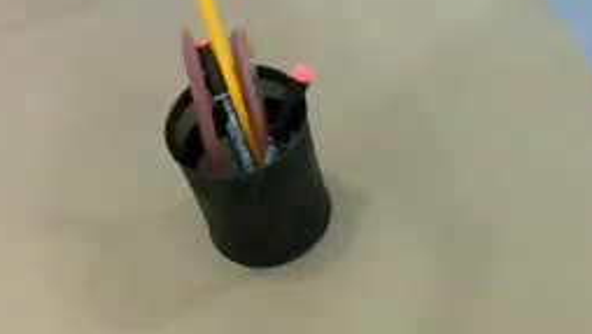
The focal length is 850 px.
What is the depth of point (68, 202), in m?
0.570
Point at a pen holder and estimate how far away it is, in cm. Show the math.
Location: (266, 218)
Edges: (194, 191), (314, 151)
Size in the image = sqrt((314 - 194)^2 + (191 - 151)^2) = 126 px
True size: about 7.2 cm
Distance from the camera = focal length * true size / size in the image = 850 * 7.2 / 126 = 48.6 cm
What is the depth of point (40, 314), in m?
0.517
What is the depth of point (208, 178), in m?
0.451
